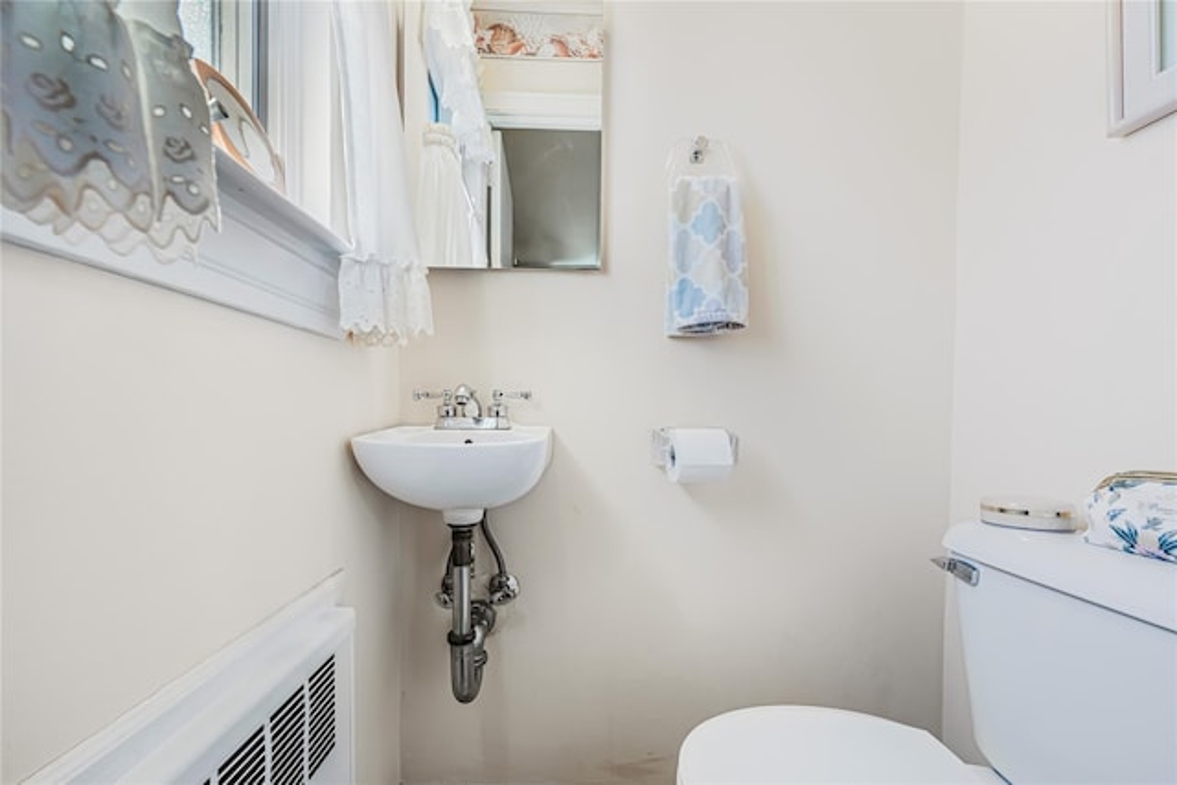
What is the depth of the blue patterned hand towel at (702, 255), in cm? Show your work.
Edge pixels: (707, 175), (707, 334)
Real span: about 34.6 cm
Span in the image = 334 - 175 = 159 px
Focal length: about 520 px
Distance = focal length * real span / span in the image = 520 * 34.6 / 159 = 113.2 cm
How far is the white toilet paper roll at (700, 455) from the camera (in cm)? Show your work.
Edge pixels: (665, 455), (736, 455)
Real span: about 14.9 cm
Span in the image = 736 - 665 = 71 px
Distance = focal length * real span / span in the image = 520 * 14.9 / 71 = 109.1 cm
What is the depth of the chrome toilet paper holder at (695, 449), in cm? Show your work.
Edge pixels: (653, 445), (738, 445)
Real span: about 19.0 cm
Span in the image = 738 - 653 = 85 px
Distance = focal length * real span / span in the image = 520 * 19.0 / 85 = 116.2 cm
